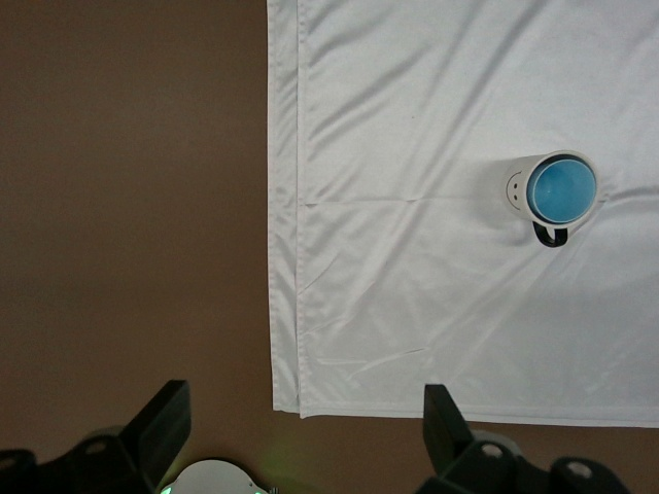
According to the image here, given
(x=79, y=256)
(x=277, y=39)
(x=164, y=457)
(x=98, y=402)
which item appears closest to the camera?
(x=164, y=457)

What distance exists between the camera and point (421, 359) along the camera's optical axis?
623mm

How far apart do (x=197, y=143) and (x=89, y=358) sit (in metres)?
0.388

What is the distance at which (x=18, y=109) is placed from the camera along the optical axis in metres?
0.559

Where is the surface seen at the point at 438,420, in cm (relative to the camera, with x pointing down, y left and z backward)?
(5.6, -3.5, -13.2)

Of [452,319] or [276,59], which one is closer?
[276,59]

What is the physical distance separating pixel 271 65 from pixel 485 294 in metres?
0.452

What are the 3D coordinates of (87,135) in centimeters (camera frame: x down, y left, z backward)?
(-16.6, 35.1, -56.5)

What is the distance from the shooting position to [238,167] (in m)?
0.571

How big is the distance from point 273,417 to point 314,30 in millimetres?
585

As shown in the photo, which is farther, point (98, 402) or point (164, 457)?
point (98, 402)

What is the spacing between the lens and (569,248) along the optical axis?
23.00 inches

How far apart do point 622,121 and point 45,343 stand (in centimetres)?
92.3

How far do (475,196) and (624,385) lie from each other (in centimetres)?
39.2

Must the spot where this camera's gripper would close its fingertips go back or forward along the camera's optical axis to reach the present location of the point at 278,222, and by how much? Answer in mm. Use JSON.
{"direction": "forward", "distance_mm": 421}

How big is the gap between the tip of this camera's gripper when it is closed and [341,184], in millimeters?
438

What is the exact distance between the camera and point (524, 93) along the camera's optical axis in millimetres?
543

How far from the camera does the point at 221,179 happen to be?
575 mm

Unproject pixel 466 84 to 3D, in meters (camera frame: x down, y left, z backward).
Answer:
(-0.228, -0.183, -0.542)

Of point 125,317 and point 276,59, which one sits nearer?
point 276,59

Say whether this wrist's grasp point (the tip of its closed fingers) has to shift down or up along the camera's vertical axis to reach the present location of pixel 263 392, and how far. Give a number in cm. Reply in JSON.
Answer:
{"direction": "down", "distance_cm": 16.5}

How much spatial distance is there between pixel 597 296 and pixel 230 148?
0.588 meters

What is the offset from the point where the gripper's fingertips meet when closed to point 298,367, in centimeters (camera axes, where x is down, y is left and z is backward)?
(12.2, 4.4, -46.5)

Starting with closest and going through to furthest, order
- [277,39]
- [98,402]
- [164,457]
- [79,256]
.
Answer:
[164,457] < [277,39] < [79,256] < [98,402]

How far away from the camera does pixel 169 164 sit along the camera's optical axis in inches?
22.51

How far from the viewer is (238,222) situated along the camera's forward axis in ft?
1.926

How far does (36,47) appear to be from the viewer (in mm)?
543
